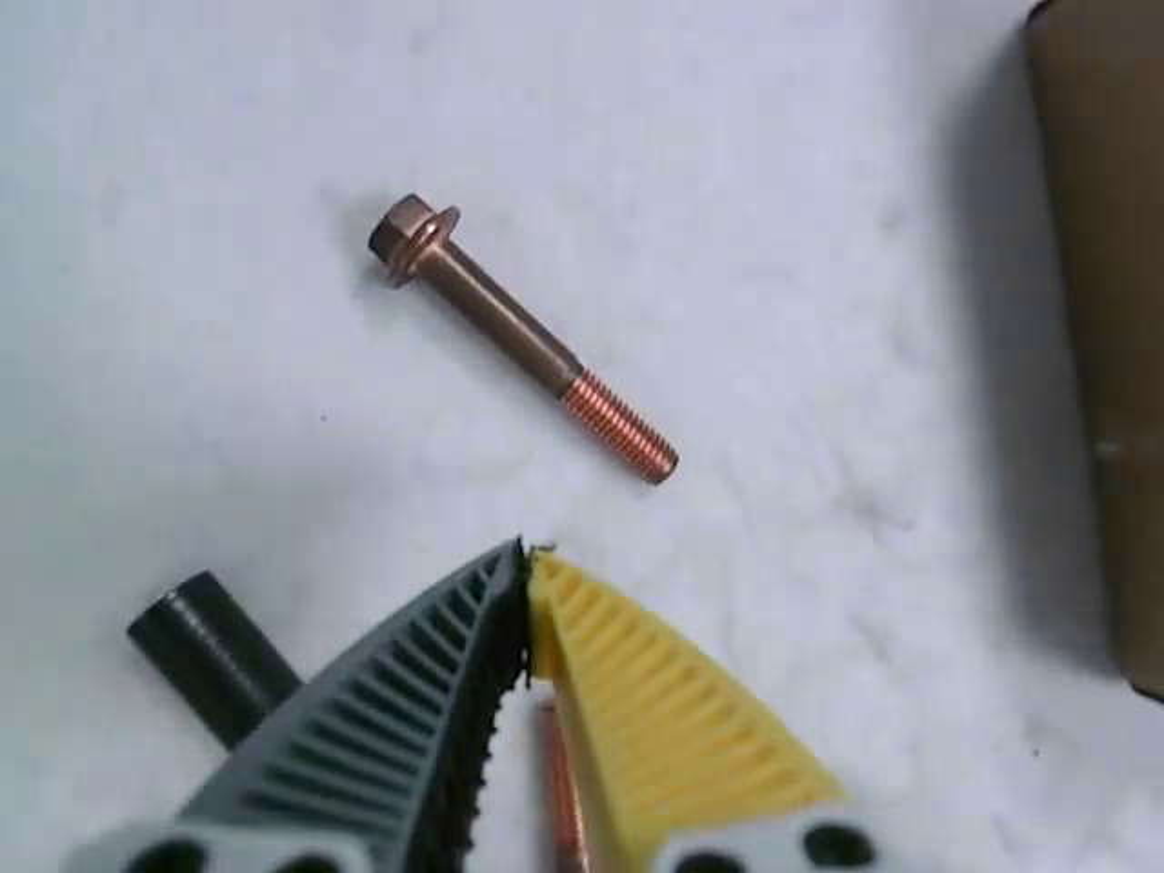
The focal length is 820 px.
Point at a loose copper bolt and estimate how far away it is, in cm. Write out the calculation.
Position in the image: (519, 335)
Edges: (391, 206), (629, 469)
Span in pixels = sqrt((629 - 391)^2 + (469 - 206)^2) = 355 px
Actual span: about 7.1 cm
Distance from the camera = focal length * actual span / span in pixels = 820 * 7.1 / 355 = 16.4 cm
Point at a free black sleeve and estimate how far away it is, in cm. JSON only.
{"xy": [210, 657], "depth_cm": 15.3}
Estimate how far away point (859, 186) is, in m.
0.18
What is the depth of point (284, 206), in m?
0.17
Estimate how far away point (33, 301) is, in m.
0.17
